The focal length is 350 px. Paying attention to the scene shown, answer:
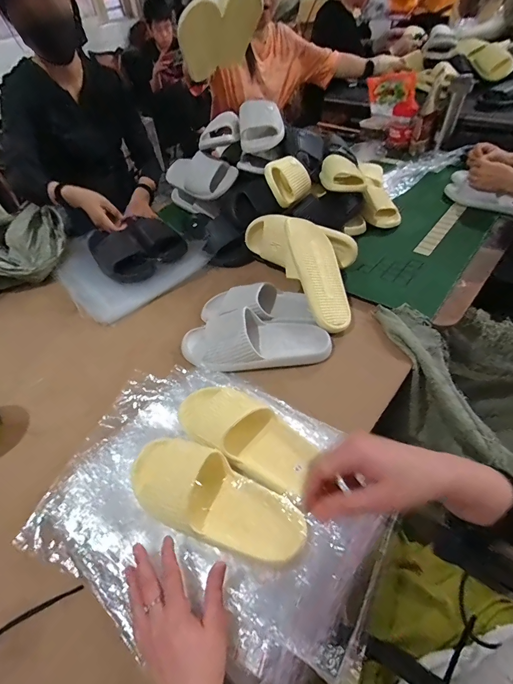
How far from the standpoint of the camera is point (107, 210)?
2.988 ft

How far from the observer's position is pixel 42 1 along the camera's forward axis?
2.940 ft

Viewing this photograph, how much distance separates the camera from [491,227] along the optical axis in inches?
39.98

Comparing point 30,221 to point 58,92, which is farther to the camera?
point 58,92

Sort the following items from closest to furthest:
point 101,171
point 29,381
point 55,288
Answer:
point 29,381 < point 55,288 < point 101,171

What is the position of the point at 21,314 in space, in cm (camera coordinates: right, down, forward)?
(-50.8, -6.0, 74.7)

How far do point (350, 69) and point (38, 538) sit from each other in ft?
6.55

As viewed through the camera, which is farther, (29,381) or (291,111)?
(291,111)

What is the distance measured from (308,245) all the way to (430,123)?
109.4cm

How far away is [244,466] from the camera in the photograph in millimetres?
503

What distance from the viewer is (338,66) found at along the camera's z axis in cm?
159.5

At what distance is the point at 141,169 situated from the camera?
136.1 cm

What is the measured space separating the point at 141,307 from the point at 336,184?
591 millimetres

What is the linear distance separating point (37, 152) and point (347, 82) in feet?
4.55

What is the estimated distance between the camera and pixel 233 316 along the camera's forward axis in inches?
26.59

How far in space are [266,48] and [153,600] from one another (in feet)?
6.25

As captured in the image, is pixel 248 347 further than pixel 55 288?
No

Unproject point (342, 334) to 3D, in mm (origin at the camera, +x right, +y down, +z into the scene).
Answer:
(179, -15, 716)

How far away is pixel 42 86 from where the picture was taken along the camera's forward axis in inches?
41.53

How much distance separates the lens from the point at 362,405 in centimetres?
73.5

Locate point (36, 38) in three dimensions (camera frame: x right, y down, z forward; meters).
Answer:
(-0.605, -0.836, 0.952)

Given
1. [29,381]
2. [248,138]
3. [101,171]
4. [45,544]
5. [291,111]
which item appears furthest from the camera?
[291,111]

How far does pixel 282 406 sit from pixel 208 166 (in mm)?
737
